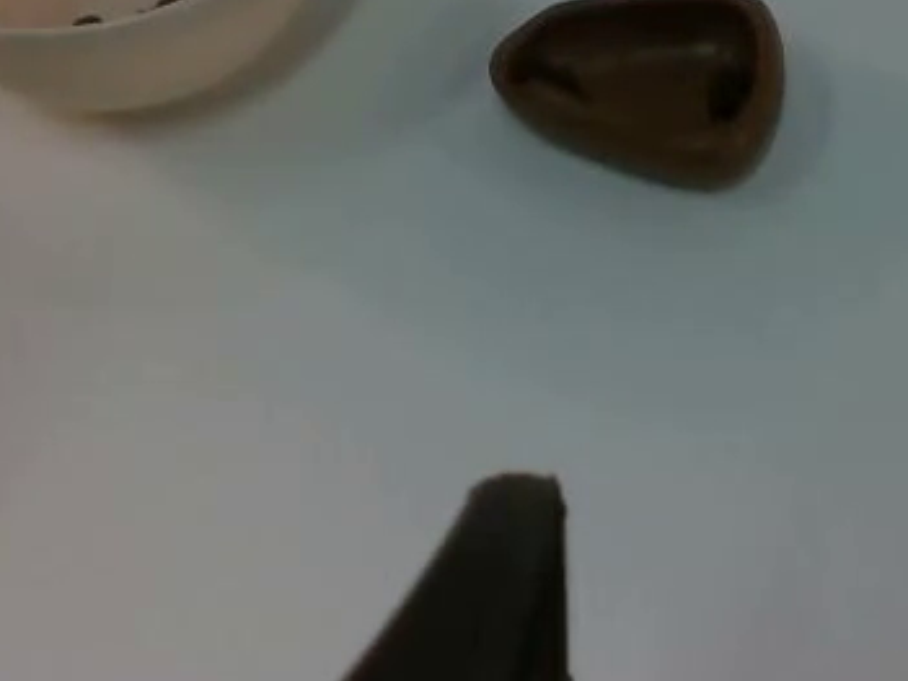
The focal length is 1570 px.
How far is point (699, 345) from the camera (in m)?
0.459
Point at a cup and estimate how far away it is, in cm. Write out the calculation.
Pixel: (645, 81)
Endpoints: (492, 88), (785, 88)
Size in pixels = 785 - 492 = 293 px
True size ~ 9.4 cm
Depth = focal length * true size / size in pixels = 1570 * 9.4 / 293 = 50.4 cm
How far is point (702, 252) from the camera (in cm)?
48.1
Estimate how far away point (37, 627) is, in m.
0.408
